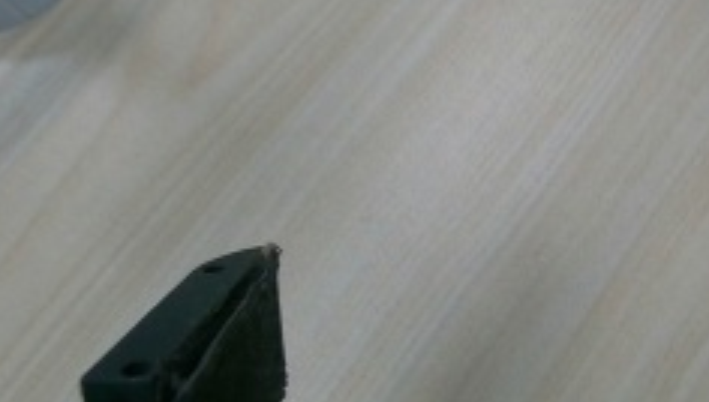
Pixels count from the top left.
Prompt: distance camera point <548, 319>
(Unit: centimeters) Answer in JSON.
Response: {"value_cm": 16.2}

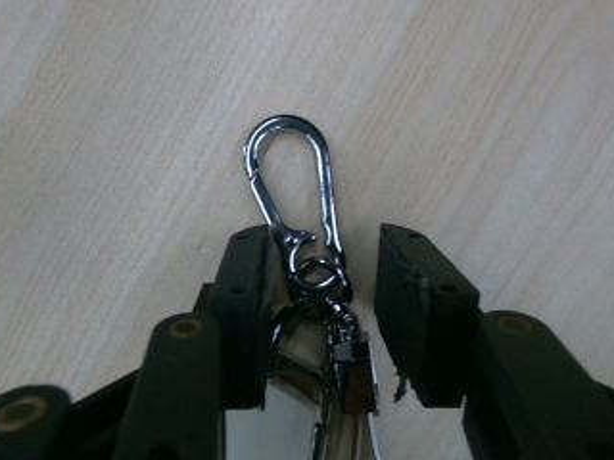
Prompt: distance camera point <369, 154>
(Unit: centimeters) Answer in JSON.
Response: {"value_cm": 11.0}

